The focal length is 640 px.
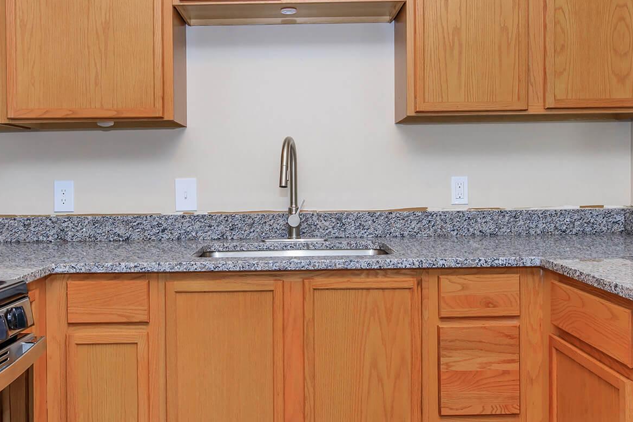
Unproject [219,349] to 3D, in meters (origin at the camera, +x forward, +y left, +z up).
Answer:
(1.90, 0.29, -0.41)

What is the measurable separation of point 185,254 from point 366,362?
65 centimetres

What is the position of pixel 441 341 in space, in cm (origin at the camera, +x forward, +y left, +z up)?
(191, -37, -38)

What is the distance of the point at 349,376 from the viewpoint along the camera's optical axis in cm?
192

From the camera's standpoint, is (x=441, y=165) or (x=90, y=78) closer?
(x=90, y=78)

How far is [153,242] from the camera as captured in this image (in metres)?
2.36

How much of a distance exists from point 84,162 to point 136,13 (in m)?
0.65

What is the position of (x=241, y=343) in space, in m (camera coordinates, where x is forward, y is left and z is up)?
(1.90, 0.22, -0.39)

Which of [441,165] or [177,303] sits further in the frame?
[441,165]

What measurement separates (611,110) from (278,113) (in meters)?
1.17

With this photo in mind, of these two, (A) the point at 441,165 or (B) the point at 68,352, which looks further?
(A) the point at 441,165

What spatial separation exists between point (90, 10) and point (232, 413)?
54.6 inches

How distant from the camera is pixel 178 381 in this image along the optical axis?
1.89 m

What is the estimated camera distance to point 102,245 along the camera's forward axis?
2293 millimetres

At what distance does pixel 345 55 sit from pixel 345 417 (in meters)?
1.32

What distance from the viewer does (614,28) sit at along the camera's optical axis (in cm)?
219

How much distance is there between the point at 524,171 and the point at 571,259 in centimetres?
78

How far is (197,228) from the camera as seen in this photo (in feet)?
7.91

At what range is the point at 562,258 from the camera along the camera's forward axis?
1.83 metres

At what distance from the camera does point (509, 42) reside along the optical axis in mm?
2180

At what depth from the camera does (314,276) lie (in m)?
1.90
